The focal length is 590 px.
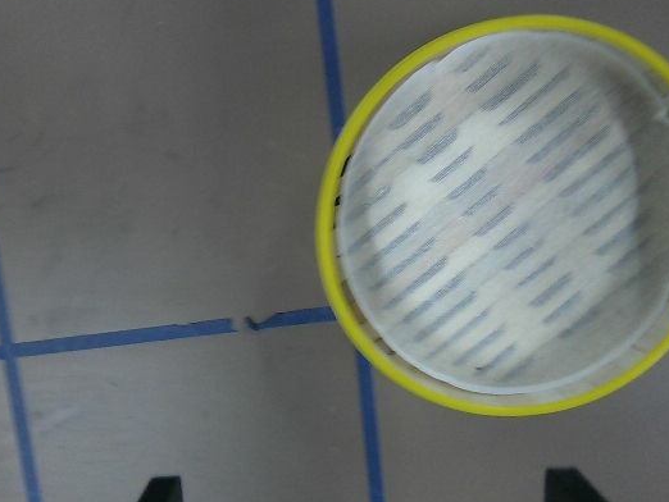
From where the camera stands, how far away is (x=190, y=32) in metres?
0.374

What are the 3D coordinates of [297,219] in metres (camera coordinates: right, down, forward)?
(-0.024, -0.020, 0.386)

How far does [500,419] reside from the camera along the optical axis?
40.0cm

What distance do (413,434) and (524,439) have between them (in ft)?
0.247

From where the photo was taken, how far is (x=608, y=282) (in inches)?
14.38

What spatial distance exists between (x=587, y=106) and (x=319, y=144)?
16.2 cm

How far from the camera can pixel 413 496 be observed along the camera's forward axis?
1.329 feet

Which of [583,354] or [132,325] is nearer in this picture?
[583,354]

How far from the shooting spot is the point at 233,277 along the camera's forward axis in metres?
0.390

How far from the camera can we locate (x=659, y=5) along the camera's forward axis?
0.372 meters

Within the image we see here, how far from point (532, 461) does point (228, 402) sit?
0.210m

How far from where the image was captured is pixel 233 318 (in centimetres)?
39.3

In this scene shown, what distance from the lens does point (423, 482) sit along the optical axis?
404mm

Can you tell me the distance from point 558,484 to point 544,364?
0.245 meters

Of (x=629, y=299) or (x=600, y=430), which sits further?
(x=600, y=430)

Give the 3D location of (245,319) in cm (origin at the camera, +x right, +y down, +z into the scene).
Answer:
(-5.9, 4.6, 39.3)

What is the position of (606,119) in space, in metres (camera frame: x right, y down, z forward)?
(0.160, -0.077, 0.354)

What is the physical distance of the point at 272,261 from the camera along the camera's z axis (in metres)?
0.389

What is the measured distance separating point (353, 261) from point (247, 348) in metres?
0.097

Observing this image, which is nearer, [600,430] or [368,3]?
[368,3]

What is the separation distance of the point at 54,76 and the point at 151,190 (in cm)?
9.4
